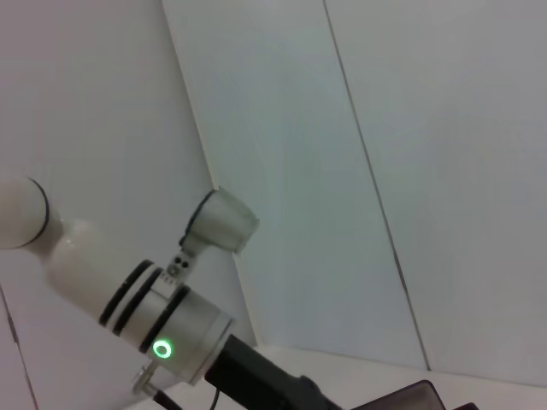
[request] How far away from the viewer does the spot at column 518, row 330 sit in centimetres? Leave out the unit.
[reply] 59.0
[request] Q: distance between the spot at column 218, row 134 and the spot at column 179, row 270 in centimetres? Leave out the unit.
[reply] 59.6
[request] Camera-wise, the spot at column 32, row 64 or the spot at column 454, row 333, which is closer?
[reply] spot at column 454, row 333
